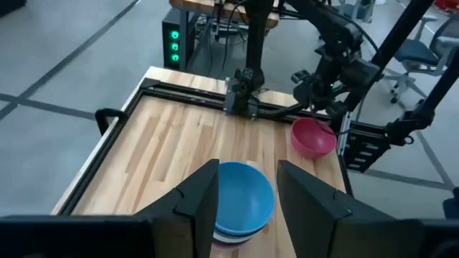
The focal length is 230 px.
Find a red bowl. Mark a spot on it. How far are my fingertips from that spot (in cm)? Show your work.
Where the fingertips would meet: pixel (252, 171), depth: about 11.0 cm
Red bowl: pixel (313, 142), depth: about 80.7 cm
Forward = object depth - fingertip depth = 80.7 - 11.0 = 69.7 cm
Right of the fingertips: about 27.5 cm
Down from the fingertips: about 2.0 cm
Total distance = sqrt(forward^2 + right^2 + down^2) = sqrt(69.7^2 + 27.5^2 + 2.0^2) = 75.0 cm
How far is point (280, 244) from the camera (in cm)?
58.2
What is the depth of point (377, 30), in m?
3.870
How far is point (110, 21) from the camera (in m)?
3.053
